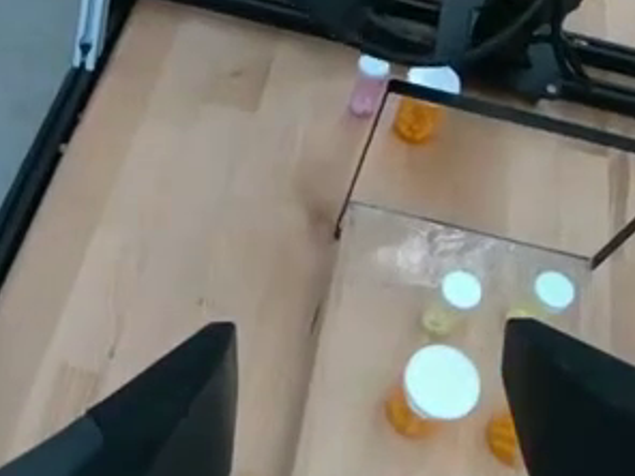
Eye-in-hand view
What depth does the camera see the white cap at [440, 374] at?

41.1 centimetres

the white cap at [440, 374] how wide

4.5 centimetres

